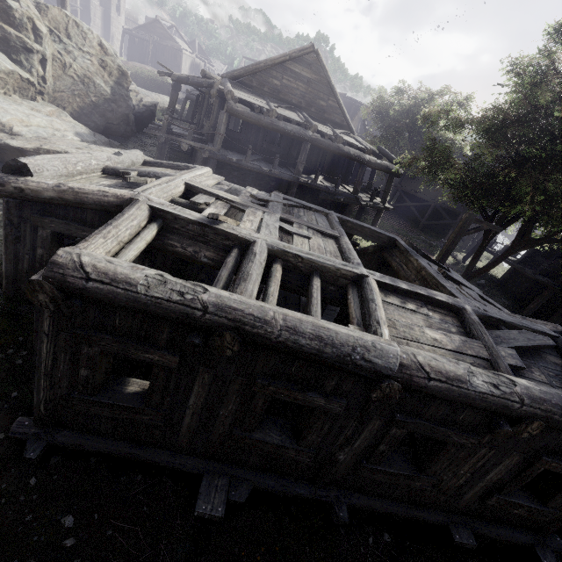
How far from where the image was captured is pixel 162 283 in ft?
11.4

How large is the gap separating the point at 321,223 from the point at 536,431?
6.25 m

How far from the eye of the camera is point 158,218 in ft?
16.7

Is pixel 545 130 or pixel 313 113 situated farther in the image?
pixel 313 113

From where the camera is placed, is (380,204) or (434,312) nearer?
(434,312)

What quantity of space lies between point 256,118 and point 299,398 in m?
13.8

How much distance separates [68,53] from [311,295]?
19.3 meters

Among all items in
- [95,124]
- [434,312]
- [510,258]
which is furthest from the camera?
[510,258]

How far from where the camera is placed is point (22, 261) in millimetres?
5633

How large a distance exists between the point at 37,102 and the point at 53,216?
1353cm

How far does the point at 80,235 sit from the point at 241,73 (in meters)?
13.7

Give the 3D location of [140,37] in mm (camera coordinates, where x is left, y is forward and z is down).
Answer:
(23224, 46594, -40406)

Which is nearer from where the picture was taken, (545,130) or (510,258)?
(545,130)

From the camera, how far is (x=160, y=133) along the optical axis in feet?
41.2

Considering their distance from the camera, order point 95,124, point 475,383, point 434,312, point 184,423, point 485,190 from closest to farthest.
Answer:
1. point 475,383
2. point 184,423
3. point 434,312
4. point 485,190
5. point 95,124

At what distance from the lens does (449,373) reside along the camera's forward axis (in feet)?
12.4

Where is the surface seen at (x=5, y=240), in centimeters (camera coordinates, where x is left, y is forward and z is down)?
(525, 536, -78)

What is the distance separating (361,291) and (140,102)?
25831 millimetres

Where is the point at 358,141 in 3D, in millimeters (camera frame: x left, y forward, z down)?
(-4853, 17547, -8691)

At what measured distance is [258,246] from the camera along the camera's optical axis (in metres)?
5.07

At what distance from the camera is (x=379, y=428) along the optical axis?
13.8ft

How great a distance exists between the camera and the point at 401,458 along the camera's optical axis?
4754 millimetres

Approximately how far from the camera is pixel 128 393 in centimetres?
420
